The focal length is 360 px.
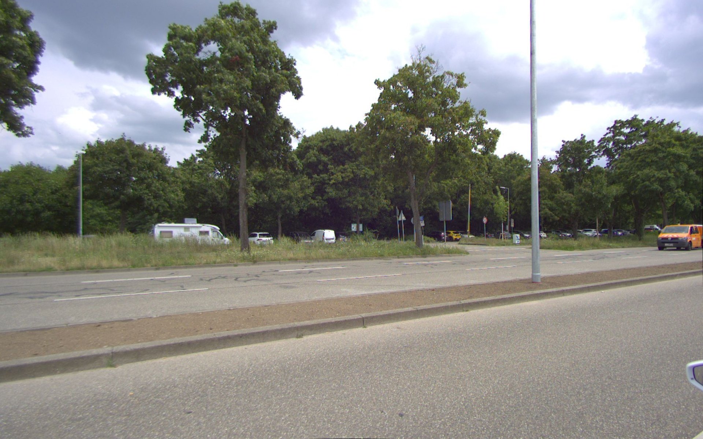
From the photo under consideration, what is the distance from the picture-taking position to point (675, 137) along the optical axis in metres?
37.9

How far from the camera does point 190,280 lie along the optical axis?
31.9ft

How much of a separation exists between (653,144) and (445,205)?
28.5m

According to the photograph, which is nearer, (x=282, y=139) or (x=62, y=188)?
(x=282, y=139)

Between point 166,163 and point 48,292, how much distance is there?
95.9 feet

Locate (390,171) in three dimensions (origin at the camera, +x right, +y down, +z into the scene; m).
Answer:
(2.55, -3.42, 25.07)

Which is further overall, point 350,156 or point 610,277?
point 350,156

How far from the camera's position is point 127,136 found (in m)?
30.7

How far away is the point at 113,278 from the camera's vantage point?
1018 cm

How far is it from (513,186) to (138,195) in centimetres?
4813

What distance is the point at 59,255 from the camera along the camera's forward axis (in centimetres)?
1464

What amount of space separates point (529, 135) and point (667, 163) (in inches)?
1507

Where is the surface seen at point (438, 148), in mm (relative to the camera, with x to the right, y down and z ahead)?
(5325, -4491, 22910)

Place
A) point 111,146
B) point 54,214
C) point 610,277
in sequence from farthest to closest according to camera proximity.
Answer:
point 54,214 > point 111,146 > point 610,277

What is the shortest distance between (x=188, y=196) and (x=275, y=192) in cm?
945

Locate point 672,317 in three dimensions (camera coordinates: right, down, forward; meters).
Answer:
(5.08, 1.46, 5.75)

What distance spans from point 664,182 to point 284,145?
37.0m

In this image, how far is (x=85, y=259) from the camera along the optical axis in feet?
44.8

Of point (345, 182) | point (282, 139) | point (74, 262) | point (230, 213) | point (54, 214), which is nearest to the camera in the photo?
point (74, 262)

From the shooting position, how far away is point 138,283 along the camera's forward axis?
9.12 metres

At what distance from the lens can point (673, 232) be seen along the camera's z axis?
90.9ft

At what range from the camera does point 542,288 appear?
740cm

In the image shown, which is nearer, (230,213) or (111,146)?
(111,146)
